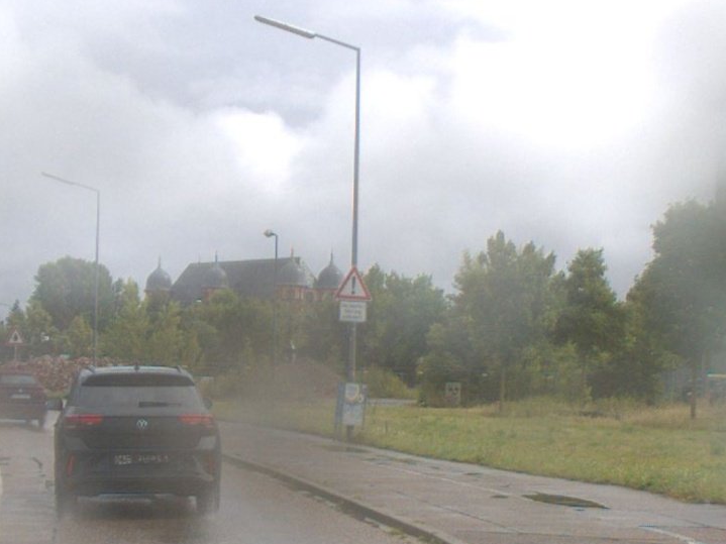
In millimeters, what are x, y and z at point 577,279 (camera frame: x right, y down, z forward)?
(9723, 355, 75247)

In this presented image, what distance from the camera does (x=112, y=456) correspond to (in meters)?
16.3

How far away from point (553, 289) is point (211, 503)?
49.6 meters

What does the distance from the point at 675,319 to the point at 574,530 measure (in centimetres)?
3883

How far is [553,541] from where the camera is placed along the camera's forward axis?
1400 cm

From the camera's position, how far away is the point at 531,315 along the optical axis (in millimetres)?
64168

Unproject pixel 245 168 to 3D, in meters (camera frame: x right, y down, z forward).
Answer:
(-2.58, -2.16, 35.93)

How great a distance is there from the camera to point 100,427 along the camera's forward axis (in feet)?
53.7

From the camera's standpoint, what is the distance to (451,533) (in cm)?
1457

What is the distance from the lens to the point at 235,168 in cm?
3592

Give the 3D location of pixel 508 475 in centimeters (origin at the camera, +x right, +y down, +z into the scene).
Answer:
(202, 272, 2278)

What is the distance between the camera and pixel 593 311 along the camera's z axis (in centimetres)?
7346

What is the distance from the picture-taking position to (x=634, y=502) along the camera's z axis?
17950mm

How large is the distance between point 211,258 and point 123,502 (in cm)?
1987

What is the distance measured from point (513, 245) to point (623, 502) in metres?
47.6

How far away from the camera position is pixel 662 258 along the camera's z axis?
173ft

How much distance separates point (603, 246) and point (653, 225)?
22875 millimetres
